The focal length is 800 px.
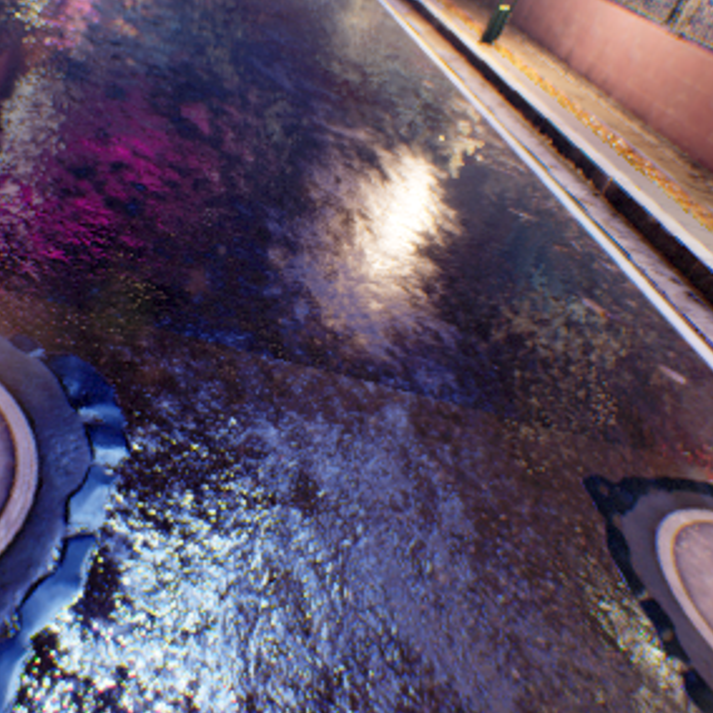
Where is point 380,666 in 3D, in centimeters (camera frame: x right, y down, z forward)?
(4, 80, 223)

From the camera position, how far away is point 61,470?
2.23 meters

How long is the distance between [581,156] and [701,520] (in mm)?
4775

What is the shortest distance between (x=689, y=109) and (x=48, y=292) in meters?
8.53

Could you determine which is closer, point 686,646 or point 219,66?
point 686,646

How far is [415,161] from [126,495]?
4.30m

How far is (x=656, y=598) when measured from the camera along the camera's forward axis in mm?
3001

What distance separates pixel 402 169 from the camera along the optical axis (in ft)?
18.8

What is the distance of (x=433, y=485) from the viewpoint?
116 inches

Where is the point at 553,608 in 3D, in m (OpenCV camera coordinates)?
(0.59, 0.77, 2.72)

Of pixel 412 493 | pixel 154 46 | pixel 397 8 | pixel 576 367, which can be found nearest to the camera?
pixel 412 493

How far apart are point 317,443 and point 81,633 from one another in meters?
1.13

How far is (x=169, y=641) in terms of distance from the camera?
1.99 metres

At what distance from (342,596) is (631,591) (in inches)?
44.8

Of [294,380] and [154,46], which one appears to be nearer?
[294,380]

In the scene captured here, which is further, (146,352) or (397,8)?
(397,8)

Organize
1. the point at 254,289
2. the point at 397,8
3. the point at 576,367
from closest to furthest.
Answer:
the point at 254,289
the point at 576,367
the point at 397,8

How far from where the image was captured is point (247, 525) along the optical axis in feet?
7.86

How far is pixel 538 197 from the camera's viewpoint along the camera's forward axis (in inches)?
257

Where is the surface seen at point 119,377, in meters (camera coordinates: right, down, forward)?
(-0.81, 0.07, 2.65)

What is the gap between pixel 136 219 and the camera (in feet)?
11.6

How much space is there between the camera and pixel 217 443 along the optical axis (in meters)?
2.61

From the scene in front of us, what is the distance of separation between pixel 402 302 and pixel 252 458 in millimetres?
1598
